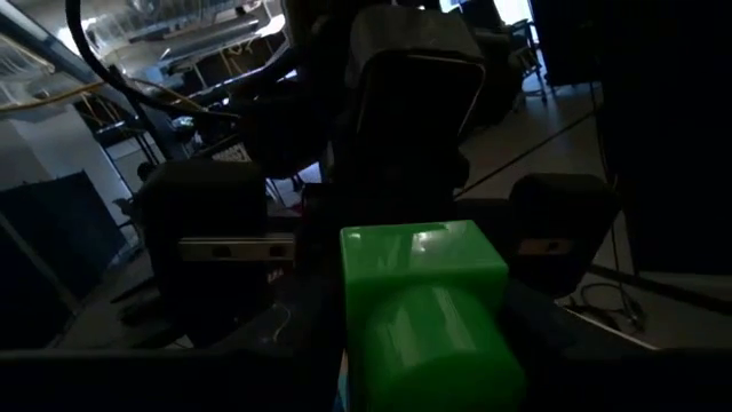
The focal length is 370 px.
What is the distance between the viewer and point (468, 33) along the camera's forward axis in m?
0.144

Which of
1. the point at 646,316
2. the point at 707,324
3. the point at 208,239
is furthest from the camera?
the point at 646,316

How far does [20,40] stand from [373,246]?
4168 millimetres

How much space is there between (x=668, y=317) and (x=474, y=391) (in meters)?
1.861

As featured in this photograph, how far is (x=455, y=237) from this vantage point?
8.2 centimetres

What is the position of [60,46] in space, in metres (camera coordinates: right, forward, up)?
(-2.668, 3.177, 1.388)

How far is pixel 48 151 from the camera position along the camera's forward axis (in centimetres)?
448.0

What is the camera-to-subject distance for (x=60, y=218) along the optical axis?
13.584 ft

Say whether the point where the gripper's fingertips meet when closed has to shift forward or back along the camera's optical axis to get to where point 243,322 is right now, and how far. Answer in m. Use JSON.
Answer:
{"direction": "forward", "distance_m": 0.042}

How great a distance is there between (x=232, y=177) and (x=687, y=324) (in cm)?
184.5

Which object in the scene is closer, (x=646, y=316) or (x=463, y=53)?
(x=463, y=53)

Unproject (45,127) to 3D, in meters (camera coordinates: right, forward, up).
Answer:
(-3.995, 4.535, 0.983)

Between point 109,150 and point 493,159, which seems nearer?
point 493,159

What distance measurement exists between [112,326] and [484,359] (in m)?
1.218

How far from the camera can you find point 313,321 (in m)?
0.069

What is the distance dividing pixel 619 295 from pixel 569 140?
248.2cm

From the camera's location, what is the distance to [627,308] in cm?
156.5

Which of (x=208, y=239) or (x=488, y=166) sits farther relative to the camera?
(x=488, y=166)

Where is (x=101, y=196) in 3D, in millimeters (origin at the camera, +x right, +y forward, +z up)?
(-3526, 4846, 147)

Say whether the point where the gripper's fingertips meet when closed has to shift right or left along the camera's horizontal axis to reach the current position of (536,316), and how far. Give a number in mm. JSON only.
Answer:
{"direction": "right", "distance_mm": 21}

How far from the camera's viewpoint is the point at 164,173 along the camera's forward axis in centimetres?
12.2

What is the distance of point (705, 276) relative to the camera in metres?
1.517

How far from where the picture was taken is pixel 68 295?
150.84 inches

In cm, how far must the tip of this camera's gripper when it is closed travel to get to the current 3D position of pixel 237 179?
6.4

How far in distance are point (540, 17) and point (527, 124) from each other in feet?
4.222

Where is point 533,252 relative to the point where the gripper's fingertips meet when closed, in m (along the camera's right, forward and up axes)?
(0.061, 0.053, -0.001)

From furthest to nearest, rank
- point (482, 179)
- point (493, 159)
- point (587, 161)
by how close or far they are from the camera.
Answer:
point (493, 159)
point (482, 179)
point (587, 161)
